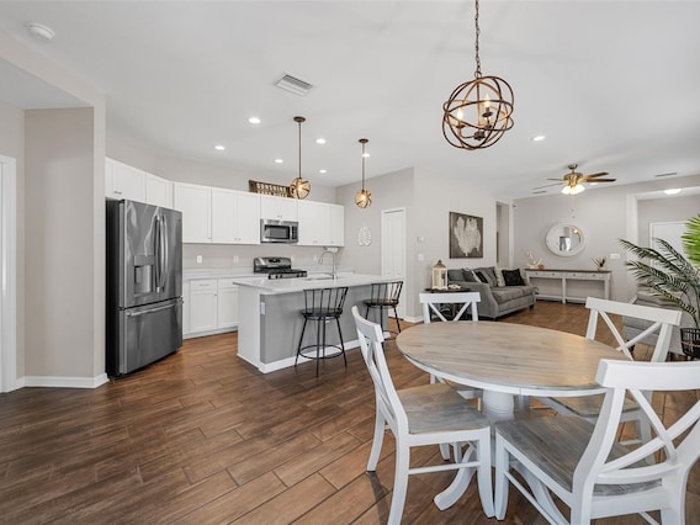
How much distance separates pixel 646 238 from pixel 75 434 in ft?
33.9

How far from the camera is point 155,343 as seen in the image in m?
3.43

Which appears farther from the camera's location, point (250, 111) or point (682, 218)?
point (682, 218)

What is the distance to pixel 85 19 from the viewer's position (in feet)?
6.78

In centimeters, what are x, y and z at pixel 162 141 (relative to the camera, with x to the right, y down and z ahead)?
(-250, -162, 420)

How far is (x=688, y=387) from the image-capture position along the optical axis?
2.81 feet

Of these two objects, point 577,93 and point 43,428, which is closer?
point 43,428

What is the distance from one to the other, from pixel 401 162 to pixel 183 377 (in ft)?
14.0

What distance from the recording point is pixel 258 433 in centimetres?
217

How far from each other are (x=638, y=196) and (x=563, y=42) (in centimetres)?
661

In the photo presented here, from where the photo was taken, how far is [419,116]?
349 centimetres

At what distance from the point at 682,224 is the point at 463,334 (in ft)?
27.5

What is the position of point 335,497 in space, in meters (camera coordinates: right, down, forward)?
(-0.07, 1.18, 1.59)

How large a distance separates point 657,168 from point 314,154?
603 centimetres

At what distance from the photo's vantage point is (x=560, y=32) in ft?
7.13

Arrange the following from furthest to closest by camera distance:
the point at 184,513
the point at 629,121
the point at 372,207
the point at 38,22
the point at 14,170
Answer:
the point at 372,207
the point at 629,121
the point at 14,170
the point at 38,22
the point at 184,513

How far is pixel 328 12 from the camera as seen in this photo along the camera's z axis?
6.55ft

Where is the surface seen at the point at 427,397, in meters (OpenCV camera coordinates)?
(0.41, 0.72, 1.69)

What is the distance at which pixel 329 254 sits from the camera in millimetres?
6673

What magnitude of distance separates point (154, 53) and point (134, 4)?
493 mm

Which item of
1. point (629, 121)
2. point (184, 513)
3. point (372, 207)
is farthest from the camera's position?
point (372, 207)

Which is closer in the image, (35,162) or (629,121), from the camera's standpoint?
(35,162)

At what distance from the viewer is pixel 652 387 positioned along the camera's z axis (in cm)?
87
